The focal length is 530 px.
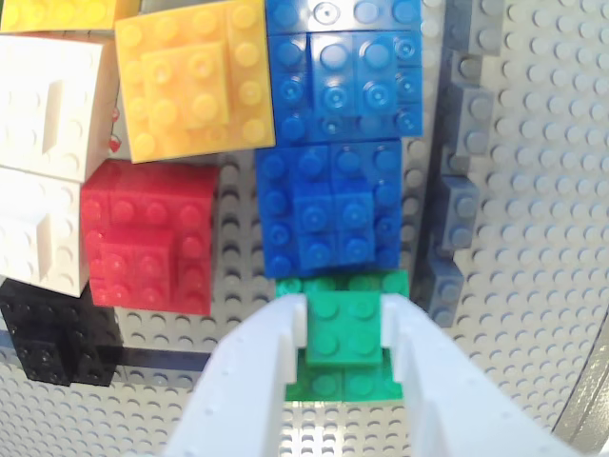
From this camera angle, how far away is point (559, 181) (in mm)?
142

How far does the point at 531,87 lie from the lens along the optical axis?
0.430 ft

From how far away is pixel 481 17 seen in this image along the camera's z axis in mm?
105

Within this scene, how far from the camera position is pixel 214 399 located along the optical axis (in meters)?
0.076

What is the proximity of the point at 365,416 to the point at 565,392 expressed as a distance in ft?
0.279

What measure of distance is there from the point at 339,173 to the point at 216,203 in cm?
3.8

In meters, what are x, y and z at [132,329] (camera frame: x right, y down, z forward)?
(-0.065, 0.039, 0.153)

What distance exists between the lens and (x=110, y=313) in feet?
0.472

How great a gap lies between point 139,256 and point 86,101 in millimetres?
37

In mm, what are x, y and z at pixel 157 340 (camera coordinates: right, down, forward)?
(-57, 42, 154)

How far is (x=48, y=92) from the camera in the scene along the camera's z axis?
0.090m

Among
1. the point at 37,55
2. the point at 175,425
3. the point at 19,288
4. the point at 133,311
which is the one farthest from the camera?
the point at 175,425

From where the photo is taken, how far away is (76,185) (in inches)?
4.25

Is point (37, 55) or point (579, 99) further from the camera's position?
point (579, 99)

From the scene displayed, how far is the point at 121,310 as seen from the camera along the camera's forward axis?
0.490ft

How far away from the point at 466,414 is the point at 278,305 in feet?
0.172

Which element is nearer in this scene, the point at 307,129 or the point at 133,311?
the point at 307,129

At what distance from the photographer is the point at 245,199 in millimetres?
138

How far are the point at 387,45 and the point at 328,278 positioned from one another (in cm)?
5.7

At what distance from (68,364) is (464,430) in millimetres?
109

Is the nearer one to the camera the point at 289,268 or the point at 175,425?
the point at 289,268

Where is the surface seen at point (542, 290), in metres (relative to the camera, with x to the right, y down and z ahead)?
(0.070, 0.027, 0.160)

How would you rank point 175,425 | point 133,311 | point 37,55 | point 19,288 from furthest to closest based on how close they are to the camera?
point 175,425 > point 133,311 > point 19,288 > point 37,55
